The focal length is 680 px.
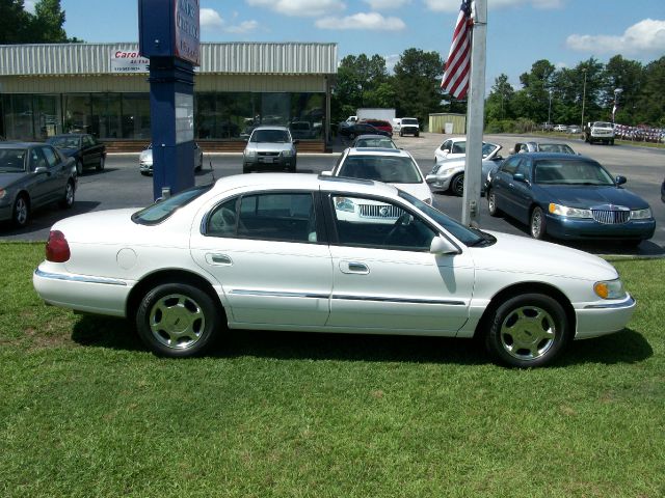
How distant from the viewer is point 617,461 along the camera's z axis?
391 centimetres

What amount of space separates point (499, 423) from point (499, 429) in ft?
0.24

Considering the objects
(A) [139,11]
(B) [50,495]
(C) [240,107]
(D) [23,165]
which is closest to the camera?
(B) [50,495]

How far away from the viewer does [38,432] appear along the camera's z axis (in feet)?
13.3

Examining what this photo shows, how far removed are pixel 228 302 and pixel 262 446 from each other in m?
1.54

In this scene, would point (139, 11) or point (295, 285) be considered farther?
point (139, 11)

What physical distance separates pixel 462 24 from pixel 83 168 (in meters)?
18.8

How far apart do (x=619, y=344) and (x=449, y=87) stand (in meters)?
4.90

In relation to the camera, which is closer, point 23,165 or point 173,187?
point 173,187

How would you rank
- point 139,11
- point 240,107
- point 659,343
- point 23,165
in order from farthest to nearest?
point 240,107 > point 23,165 > point 139,11 > point 659,343

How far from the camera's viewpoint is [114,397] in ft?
15.1

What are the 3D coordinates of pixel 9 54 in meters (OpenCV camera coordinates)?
(-17.14, -10.35, 36.34)

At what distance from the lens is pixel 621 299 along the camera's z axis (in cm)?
549

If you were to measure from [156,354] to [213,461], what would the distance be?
1.74 m

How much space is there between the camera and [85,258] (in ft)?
17.4

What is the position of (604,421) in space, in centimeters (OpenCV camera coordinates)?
(175, 112, 442)

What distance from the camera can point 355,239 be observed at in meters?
5.33

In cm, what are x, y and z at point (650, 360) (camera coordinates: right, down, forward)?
(261, 92, 561)

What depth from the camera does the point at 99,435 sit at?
404cm

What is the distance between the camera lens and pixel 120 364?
520 cm

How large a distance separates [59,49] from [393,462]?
37408 millimetres

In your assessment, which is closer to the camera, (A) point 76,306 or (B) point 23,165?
(A) point 76,306

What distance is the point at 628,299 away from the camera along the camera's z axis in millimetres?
5566
